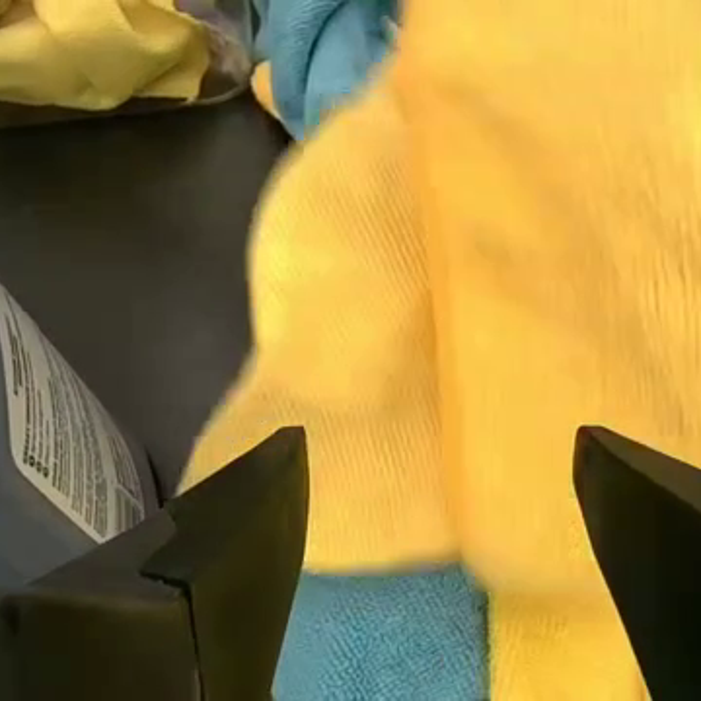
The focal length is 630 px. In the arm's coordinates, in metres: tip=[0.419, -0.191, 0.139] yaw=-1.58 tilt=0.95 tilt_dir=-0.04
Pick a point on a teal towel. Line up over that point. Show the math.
Teal towel: at (384, 643)
Spot straight below the gripper: (414, 593)
Gap right in the picture ≈ -0.009 m
Gap up in the picture ≈ -0.013 m
Picture right, in the arm's axes = (cos(yaw), sin(yaw)) = (cos(-1.58), sin(-1.58)) = (-0.009, -1.000)
Picture up, in the arm's axes = (-sin(yaw), cos(yaw)) = (1.000, -0.009)
Move = gap right · picture right + gap up · picture up = -0.009 · (-0.009, -1.000) + (-0.013) · (1.000, -0.009) = (-0.013, 0.009) m
Target = tip + move = (0.419, -0.191) + (-0.013, 0.009) = (0.406, -0.182) m
Length of the move = √((-0.013)² + 0.009²) = 0.016 m
Lined up before moving (within 0.02 m)? 0.016 < 0.02, so yes
